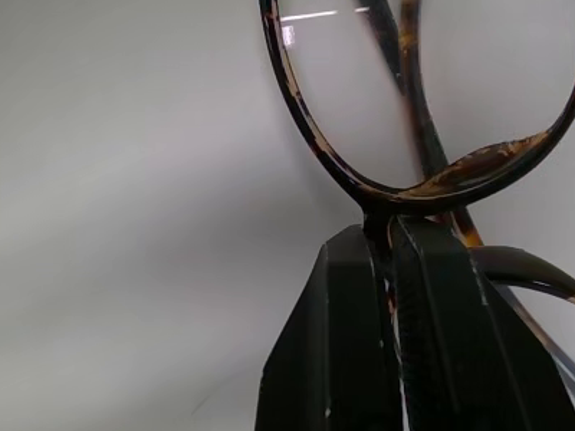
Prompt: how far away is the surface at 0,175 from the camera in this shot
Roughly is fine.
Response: It's 104 mm away.

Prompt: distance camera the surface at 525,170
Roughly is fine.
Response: The depth is 105 mm.

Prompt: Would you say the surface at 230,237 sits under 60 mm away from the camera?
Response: No

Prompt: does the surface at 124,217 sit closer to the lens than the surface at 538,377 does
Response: No

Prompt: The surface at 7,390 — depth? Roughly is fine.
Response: Approximately 117 mm.

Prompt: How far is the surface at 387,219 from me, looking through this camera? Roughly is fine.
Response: Close to 103 mm.

